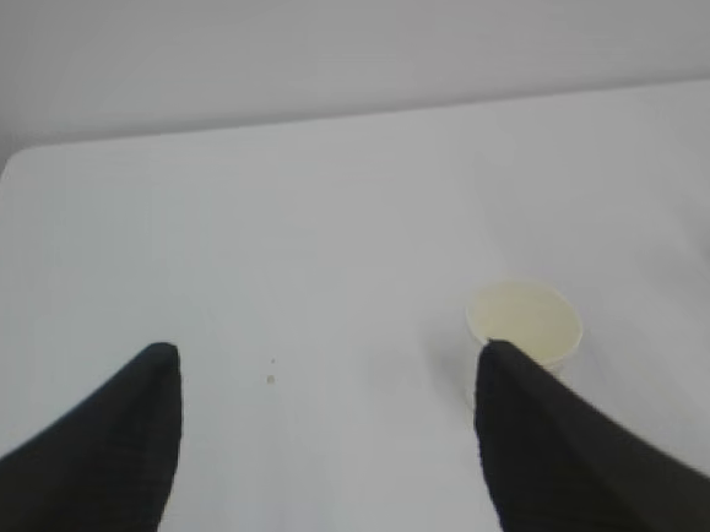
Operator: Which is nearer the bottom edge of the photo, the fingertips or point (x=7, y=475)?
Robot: Point (x=7, y=475) is closer to the bottom edge than the fingertips.
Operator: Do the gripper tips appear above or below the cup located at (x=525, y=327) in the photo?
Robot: The gripper tips appear below the cup located at (x=525, y=327) in the photo.
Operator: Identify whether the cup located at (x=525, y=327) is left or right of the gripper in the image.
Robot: The lateral correction needed for the cup located at (x=525, y=327) is to the right.
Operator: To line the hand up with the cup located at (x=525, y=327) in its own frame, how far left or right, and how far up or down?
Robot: Aligning the claw with the cup located at (x=525, y=327) in the gripper's own frame takes 14 centimeters right and 15 centimeters down.
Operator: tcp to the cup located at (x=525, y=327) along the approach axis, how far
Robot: The cup located at (x=525, y=327) lies ahead of the gripper tips, along the gripper axis, by 28 centimeters.
